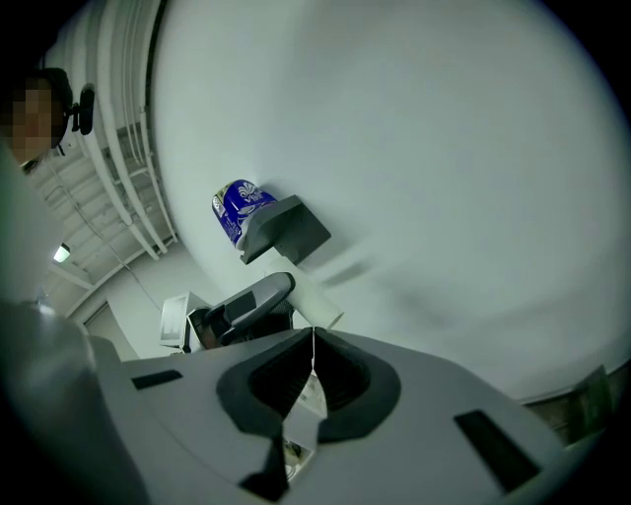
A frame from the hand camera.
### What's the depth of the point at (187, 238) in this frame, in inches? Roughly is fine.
51

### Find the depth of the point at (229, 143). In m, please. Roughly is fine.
0.27

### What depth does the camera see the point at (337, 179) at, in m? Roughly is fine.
0.19

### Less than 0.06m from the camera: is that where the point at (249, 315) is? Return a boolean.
False

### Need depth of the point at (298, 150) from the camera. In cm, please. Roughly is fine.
20

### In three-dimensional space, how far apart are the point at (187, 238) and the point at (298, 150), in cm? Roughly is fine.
171

